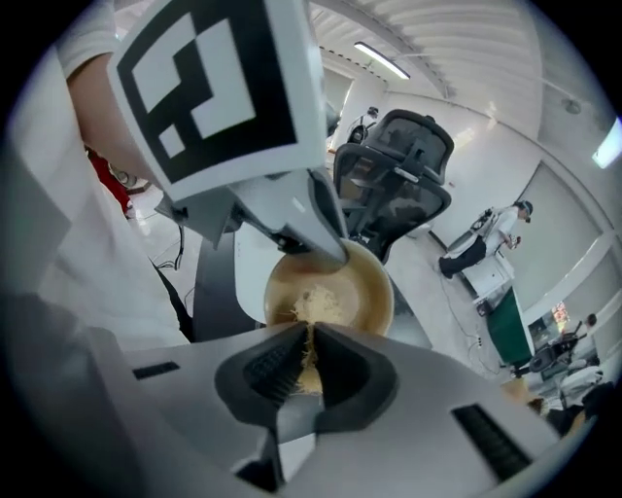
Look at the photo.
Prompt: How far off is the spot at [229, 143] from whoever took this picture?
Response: 3.8 centimetres.

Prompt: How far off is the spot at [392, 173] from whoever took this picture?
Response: 45.5 centimetres.

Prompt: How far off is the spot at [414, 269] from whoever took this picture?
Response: 168.6 centimetres.

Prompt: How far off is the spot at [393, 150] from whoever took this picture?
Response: 41.4 centimetres.

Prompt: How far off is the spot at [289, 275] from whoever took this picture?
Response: 14.1 centimetres.

